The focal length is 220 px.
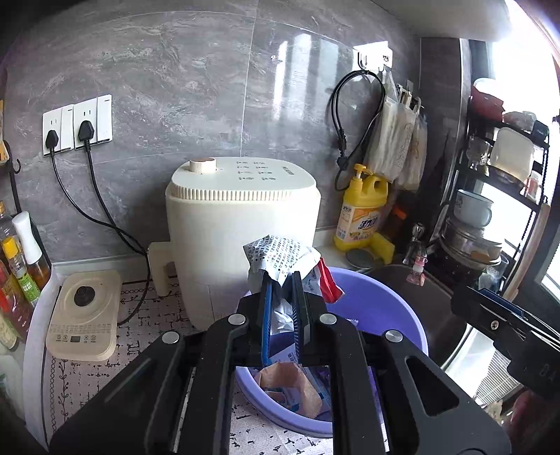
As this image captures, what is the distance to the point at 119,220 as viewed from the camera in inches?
14.02

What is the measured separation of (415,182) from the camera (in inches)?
21.88

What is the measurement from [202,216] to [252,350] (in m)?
0.167

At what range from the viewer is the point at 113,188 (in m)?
0.325

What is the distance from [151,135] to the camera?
0.321 meters

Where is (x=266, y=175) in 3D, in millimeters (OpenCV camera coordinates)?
(-17, -64, 275)

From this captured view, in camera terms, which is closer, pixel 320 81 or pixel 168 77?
pixel 168 77

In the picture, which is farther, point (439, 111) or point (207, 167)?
point (439, 111)

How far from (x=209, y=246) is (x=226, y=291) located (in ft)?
0.226

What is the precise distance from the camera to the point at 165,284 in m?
0.344

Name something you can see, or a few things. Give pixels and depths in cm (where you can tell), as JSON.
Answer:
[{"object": "cream appliance", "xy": [242, 224], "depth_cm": 22.0}, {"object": "induction cooker", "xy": [83, 311]}, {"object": "purple basin", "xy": [395, 315], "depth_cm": 20.9}, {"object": "crumpled printed wrapper", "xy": [280, 255], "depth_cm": 12.0}]

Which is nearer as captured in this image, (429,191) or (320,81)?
(320,81)

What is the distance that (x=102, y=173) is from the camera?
301mm

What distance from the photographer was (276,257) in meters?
0.118

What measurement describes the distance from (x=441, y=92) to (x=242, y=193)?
743 mm

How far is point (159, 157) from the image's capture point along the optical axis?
1.139 feet

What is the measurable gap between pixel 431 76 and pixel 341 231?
646 millimetres

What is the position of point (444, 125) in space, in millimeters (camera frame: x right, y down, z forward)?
(523, -314, 480)
